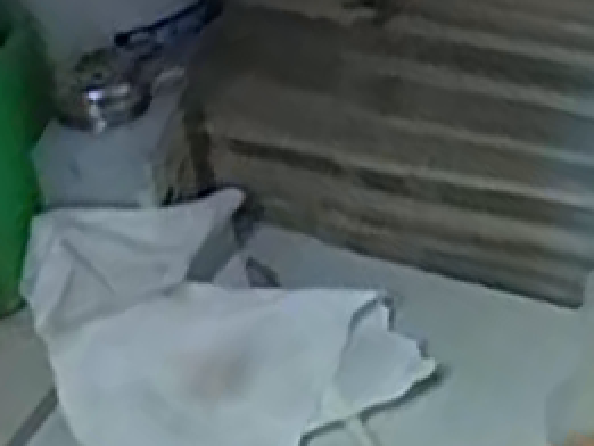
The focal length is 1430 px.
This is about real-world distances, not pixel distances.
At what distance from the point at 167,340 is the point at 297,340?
0.052 metres

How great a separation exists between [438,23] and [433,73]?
0.072 feet

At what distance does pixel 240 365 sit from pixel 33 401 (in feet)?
0.271

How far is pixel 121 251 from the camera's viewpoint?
57.9 cm

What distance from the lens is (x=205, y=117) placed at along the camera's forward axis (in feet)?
2.125

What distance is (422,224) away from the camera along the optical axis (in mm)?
608

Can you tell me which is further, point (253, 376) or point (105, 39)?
point (105, 39)

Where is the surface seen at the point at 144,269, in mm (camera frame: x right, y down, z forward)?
(-62, 19, 580)

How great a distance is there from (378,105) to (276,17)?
5.8 cm

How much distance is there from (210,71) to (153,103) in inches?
2.45

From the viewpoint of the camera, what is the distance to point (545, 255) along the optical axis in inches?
23.03

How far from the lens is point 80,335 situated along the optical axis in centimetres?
55.7

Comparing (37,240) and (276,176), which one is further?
(276,176)

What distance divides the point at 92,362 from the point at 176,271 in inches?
2.19

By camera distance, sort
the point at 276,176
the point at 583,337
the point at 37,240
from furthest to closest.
the point at 276,176, the point at 37,240, the point at 583,337

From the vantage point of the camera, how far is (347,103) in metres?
0.596

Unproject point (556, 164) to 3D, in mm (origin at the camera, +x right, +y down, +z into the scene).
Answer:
(102, -23, 566)

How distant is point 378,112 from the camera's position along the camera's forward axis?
1.949 ft

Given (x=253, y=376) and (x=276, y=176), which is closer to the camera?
(x=253, y=376)

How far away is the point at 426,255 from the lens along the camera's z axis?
2.029 ft

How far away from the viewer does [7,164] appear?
588 millimetres

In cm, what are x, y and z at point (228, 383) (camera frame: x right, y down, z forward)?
(-2.7, 6.2, 55.8)

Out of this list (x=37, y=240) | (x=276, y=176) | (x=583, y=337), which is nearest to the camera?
(x=583, y=337)
